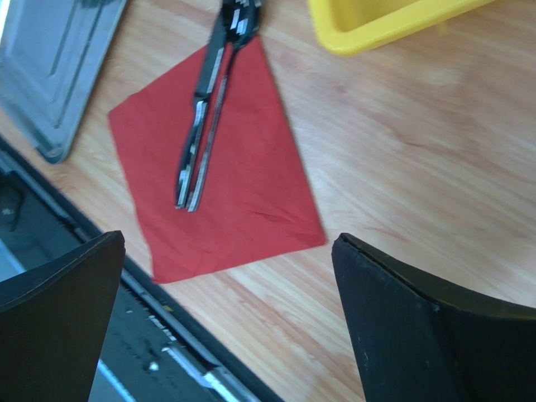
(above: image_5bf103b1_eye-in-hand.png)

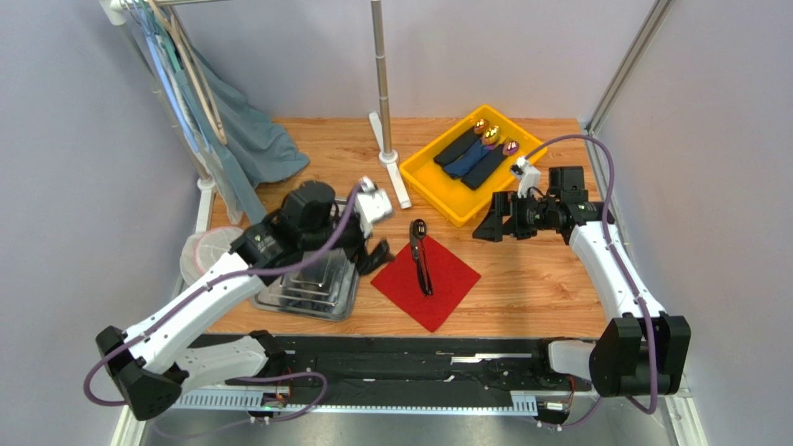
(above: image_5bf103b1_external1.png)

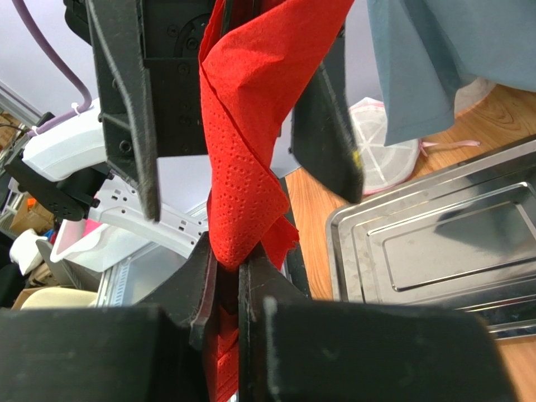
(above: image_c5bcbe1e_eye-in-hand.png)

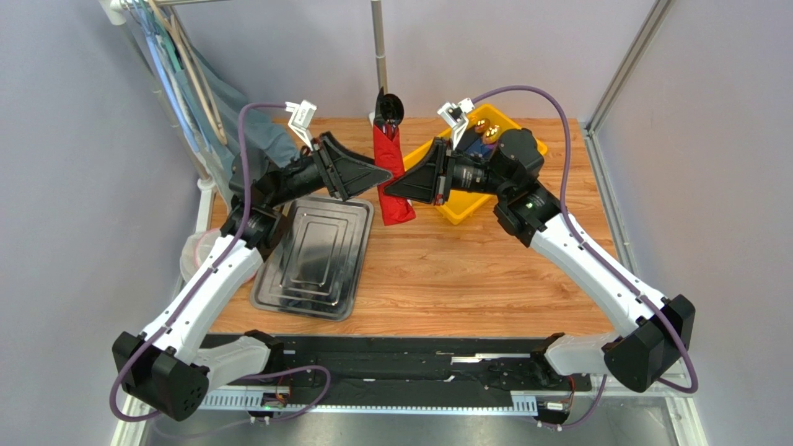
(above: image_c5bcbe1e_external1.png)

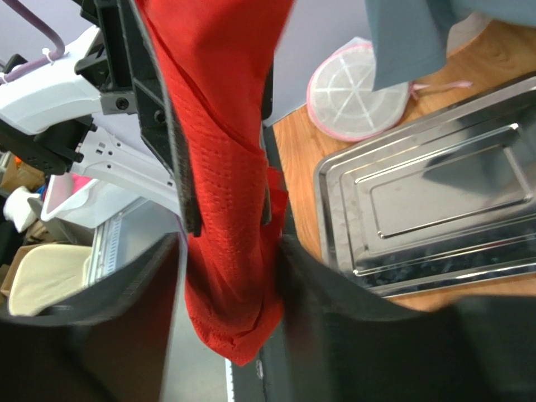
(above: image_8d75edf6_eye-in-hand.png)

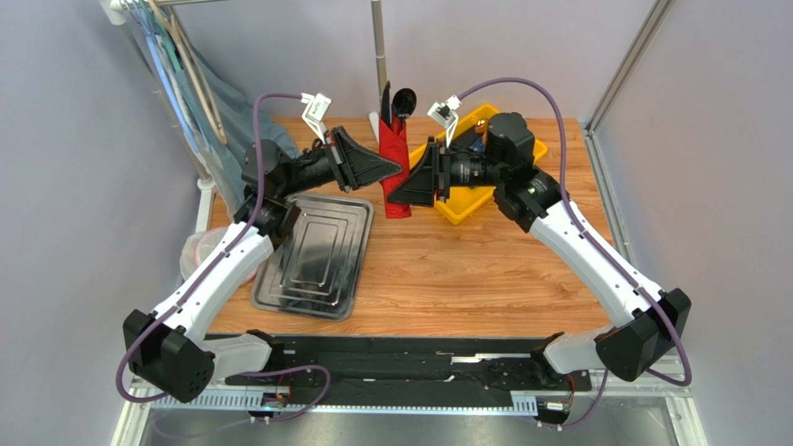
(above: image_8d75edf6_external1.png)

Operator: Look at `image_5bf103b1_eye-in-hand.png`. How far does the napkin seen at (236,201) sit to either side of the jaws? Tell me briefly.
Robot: Close to 0.8 cm right.
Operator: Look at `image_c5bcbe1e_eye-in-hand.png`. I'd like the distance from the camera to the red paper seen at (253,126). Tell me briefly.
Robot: Close to 10.8 cm.
